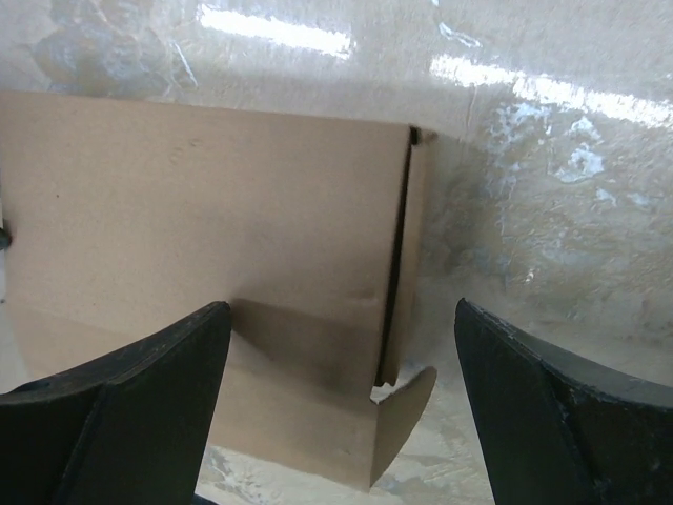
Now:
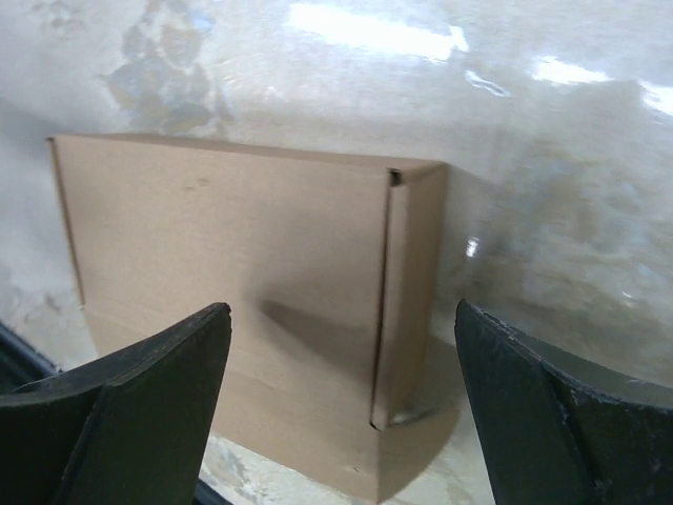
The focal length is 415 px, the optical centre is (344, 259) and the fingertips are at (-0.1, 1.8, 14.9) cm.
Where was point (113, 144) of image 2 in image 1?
[78, 101]
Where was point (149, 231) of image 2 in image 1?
[120, 201]
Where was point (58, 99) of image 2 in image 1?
out of view
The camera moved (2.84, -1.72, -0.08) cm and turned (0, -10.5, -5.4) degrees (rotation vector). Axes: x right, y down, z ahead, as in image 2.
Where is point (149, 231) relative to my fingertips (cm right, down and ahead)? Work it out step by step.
In image 1: (120, 201)
Lens distortion: small
With the camera's turn undone = (120, 201) rotated by (0, 10.5, 5.4) degrees = (216, 189)
Parallax in x = 216 - 149 = 67 px
Pixels from centre = 216 - 344 = -128 px
Depth = (focal length * move right - pixels from centre * move ahead) / parallax = (415 * 2.84 - (-128) * (-0.08)) / 67 = (1178.6 - 10.24) / 67 = 1168.36 / 67 = 17.4 cm
Right of the camera = (x - centre x) * depth / focal length = (149 - 344) * 17.4 / 415 = -8.2 cm
Down from the camera = (y - centre y) * depth / focal length = (231 - 259) * 17.4 / 415 = -1.2 cm
Offset = (right, down, depth) - fingertips = (-8.2, -1.2, 17.4) - (-0.1, 1.8, 14.9) = (-8.1, -3.0, 2.5) cm
Between the fingers? no
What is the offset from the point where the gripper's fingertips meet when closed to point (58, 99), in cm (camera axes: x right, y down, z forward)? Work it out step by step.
In image 1: out of view, so can't triangulate
Depth: about 26.9 cm
Right of the camera: about -18.9 cm
Down from the camera: about -10.5 cm
Offset = (right, down, depth) - fingertips = (-18.9, -10.5, 26.9) - (-0.1, 1.8, 14.9) = (-18.8, -12.3, 12.0) cm
Between the fingers? no
